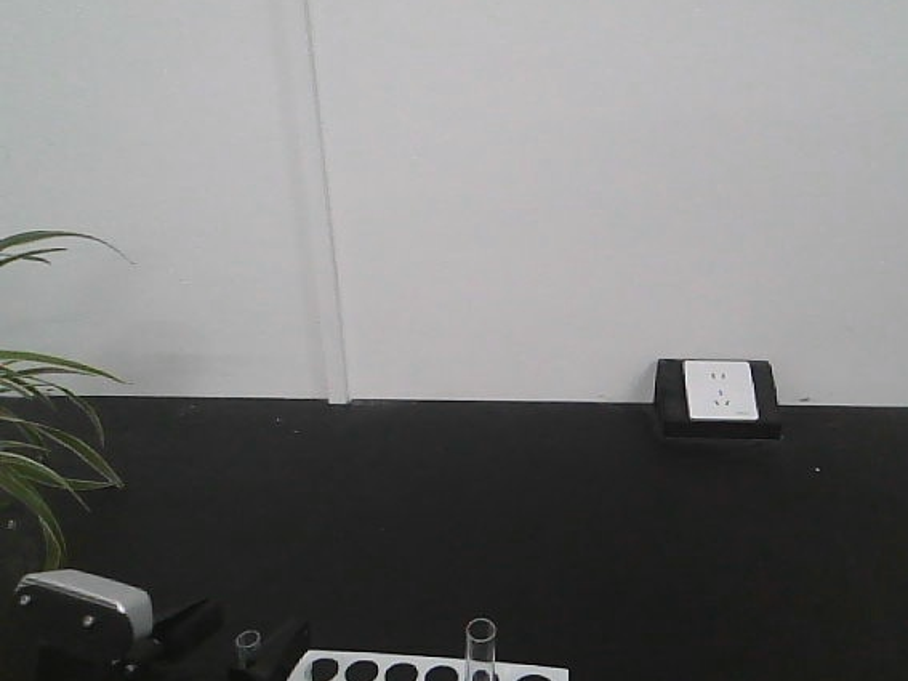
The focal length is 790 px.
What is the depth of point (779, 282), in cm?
100.7
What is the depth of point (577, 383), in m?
1.073
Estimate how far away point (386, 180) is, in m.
0.963
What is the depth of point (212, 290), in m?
1.040
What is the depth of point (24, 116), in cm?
94.0
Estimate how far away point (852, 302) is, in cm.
102.4
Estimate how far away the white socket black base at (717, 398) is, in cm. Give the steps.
Endpoints: (717, 359), (717, 438)
Real size ≈ 10.4 cm
Apparent size = 438 − 359 = 79 px
Depth = focal length × real size ÷ apparent size = 790 × 10.4 ÷ 79 = 104.0 cm
